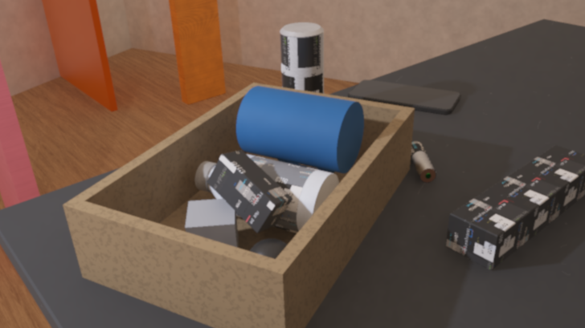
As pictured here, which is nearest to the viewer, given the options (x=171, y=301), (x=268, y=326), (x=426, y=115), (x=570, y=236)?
(x=268, y=326)

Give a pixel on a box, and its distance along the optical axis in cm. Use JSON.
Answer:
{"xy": [249, 190], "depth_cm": 47.2}

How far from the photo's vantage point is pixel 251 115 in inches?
21.79

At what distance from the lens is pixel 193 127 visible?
57.1 cm

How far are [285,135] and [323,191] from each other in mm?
76

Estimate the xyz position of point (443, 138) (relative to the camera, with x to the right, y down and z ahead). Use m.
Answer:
(0.189, -0.032, 0.699)

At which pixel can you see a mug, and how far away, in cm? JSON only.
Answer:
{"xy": [300, 128], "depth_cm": 53.1}

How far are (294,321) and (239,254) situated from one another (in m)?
0.066

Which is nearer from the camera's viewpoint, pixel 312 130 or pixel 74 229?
pixel 74 229

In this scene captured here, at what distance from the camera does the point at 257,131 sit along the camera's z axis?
552 millimetres

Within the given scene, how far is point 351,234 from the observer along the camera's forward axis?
0.484 metres

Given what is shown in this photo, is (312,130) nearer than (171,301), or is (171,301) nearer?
(171,301)

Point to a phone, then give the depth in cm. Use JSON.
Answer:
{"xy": [407, 96], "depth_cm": 80.1}

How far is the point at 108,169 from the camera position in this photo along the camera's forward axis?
251.4cm

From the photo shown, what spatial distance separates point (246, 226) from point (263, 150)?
0.080 metres

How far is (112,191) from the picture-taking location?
0.479 m

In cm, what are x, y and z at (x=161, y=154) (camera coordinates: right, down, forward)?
(-12.4, -0.9, 52.9)

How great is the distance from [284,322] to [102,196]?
19.4 centimetres

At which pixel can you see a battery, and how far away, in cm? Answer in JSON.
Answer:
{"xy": [422, 163], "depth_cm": 60.9}

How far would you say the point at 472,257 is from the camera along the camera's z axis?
0.486m

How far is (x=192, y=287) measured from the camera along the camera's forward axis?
16.39 inches
